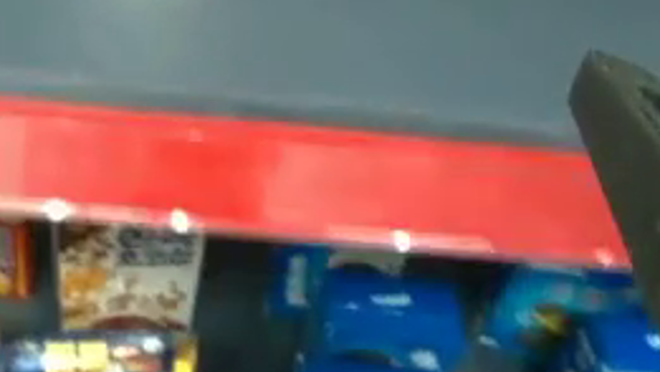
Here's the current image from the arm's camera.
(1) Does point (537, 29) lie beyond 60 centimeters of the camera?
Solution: no
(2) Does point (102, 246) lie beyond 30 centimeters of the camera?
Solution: yes
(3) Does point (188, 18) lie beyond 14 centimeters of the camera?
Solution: yes
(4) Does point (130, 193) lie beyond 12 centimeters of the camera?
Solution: yes
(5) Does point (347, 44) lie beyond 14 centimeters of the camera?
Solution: yes
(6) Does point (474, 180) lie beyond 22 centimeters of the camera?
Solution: yes
